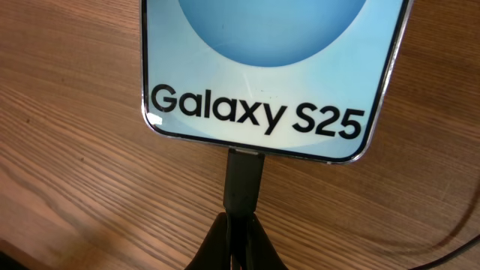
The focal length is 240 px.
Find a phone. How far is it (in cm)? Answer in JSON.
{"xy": [267, 70], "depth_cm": 6.8}
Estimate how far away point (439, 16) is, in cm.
21.0
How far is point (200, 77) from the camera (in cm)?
7.3
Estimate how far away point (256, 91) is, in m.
0.071
